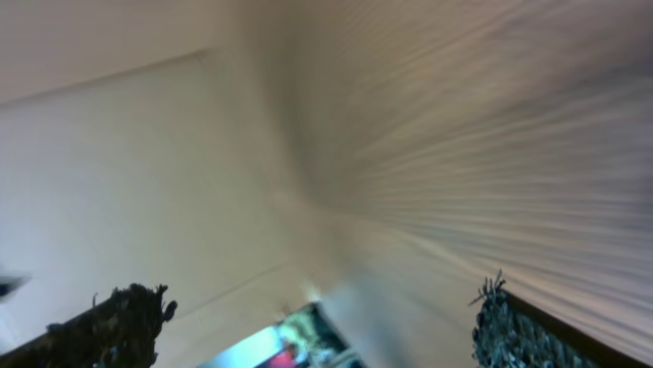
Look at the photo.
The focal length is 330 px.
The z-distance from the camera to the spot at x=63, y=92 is 72.7 centimeters.
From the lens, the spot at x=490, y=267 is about 20.0 centimeters away.
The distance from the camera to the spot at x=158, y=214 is 82.4 centimeters.
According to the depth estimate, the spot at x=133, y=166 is 79.5 centimeters from the camera.
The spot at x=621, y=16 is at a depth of 9.9 centimeters.
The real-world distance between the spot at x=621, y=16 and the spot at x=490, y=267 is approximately 14.3 centimeters.
